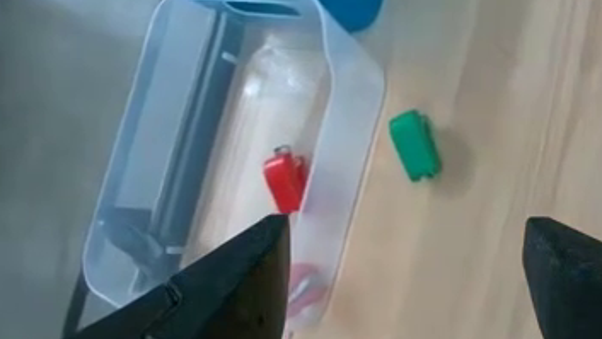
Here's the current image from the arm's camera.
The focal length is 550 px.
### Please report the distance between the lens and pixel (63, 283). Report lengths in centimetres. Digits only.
197.7

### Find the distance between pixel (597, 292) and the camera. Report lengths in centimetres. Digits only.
7.5

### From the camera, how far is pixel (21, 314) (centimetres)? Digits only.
209.1

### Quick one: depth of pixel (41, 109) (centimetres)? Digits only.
226.4

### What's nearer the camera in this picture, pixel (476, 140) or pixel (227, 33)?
pixel (476, 140)

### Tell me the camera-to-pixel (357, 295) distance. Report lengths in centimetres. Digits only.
32.9

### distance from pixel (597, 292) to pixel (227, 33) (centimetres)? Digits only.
36.4

